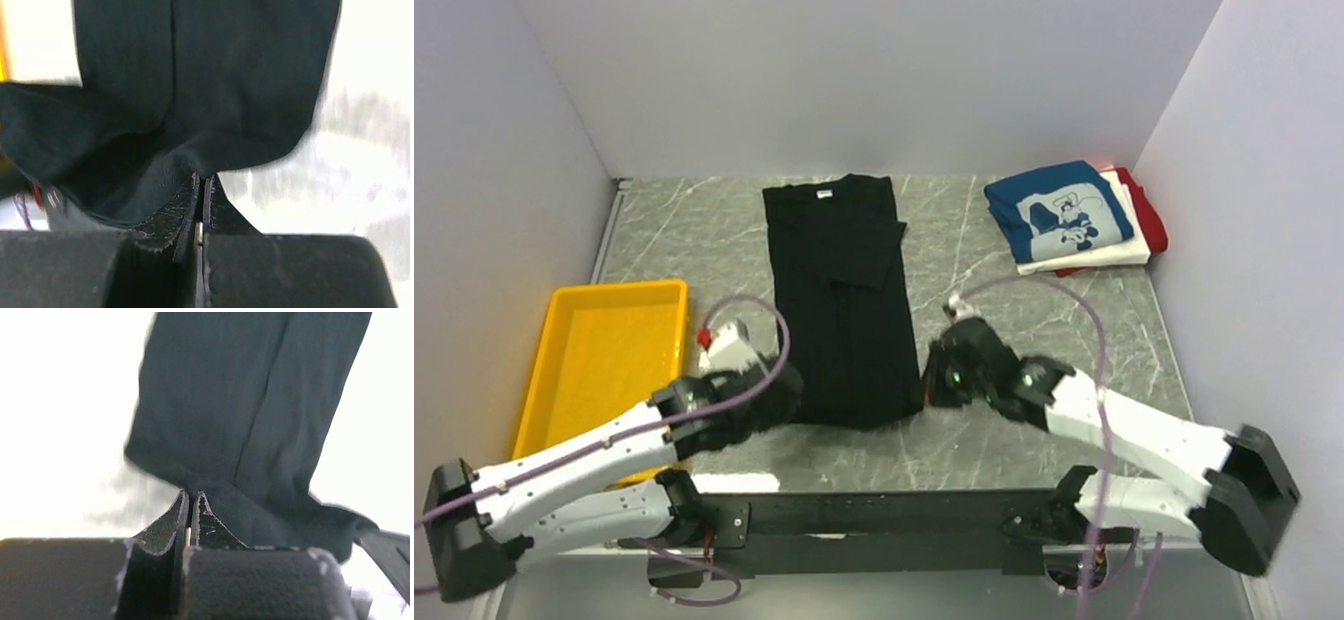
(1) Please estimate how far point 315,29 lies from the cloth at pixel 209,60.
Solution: Around 3.3 in
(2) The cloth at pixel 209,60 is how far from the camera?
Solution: Around 9.2 in
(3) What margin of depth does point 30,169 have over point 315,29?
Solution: Around 2.3 in
